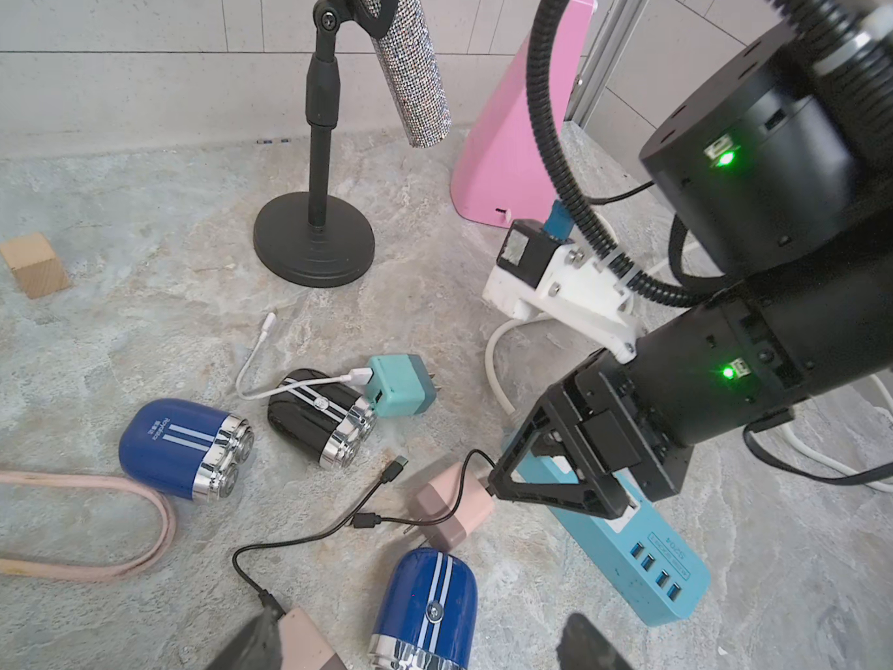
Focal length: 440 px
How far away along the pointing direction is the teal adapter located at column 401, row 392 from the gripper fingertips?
approx. 22.7 cm
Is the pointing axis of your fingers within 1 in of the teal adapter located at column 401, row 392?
no
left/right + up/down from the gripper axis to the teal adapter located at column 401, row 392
left 1.4 cm; down 6.8 cm
